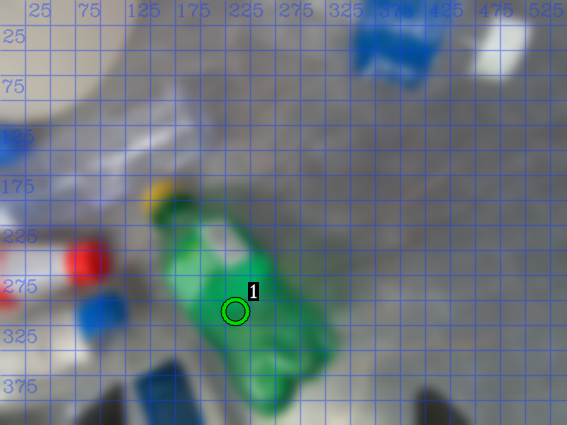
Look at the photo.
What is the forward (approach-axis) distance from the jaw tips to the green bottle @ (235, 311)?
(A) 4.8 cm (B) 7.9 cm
B
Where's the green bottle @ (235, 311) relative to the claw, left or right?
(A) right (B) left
B
